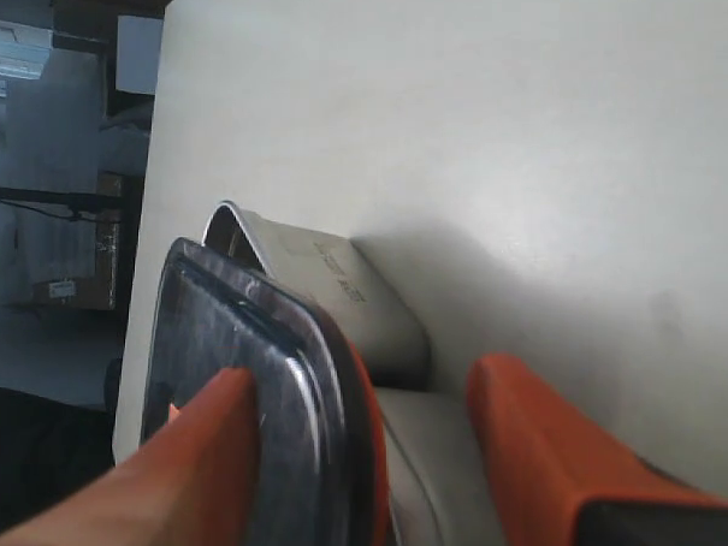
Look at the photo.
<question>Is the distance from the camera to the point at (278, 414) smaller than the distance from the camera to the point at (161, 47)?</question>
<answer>yes</answer>
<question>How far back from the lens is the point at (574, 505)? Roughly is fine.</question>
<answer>7 centimeters</answer>
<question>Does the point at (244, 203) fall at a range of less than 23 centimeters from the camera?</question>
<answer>no</answer>
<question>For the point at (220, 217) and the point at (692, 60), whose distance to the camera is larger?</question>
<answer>the point at (220, 217)</answer>
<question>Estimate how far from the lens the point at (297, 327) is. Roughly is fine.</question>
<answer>15 centimeters</answer>
